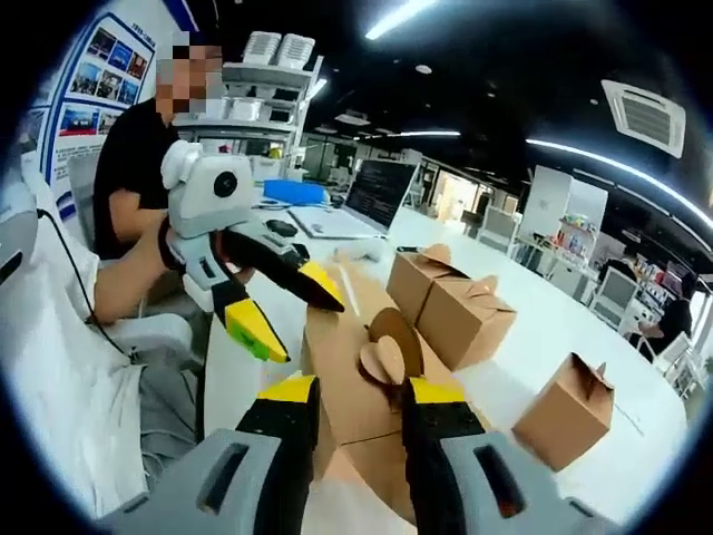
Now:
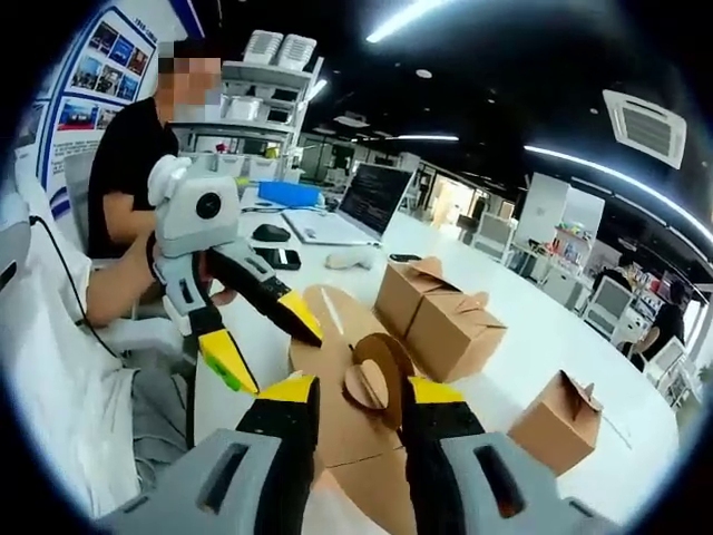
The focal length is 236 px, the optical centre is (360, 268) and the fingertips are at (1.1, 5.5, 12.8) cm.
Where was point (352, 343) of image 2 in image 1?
[368, 323]
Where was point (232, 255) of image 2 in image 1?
[248, 233]
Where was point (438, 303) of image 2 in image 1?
[448, 288]
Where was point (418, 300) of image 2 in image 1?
[428, 286]
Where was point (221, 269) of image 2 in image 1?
[237, 248]
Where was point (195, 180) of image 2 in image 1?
[211, 159]
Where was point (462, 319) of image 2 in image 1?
[473, 302]
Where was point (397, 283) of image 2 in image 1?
[406, 271]
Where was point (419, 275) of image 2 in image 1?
[428, 262]
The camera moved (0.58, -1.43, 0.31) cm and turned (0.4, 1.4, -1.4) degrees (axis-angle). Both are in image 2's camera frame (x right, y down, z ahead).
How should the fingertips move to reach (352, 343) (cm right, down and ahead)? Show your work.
Match in image 1: (368, 323)
Lens distortion: too large to triangulate
Depth ≈ 18.3 cm
Right of the camera ≈ -0.6 cm
Down from the camera ≈ 6.1 cm
Offset = (right, down, depth) − fingertips = (-0.6, 6.1, 18.3) − (1.1, 5.5, 12.8) = (-1.7, 0.6, 5.5) cm
Is that point where the fingertips would close? no
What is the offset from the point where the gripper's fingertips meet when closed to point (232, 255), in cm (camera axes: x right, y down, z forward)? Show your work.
Match in image 1: (248, 233)
Lens distortion: too large to triangulate
Depth ≈ 18.6 cm
Right of the camera ≈ -11.4 cm
Down from the camera ≈ -1.2 cm
Offset = (right, down, depth) − fingertips = (-11.4, -1.2, 18.6) − (1.1, 5.5, 12.8) = (-12.5, -6.7, 5.8) cm
Is that point where the fingertips would close? no
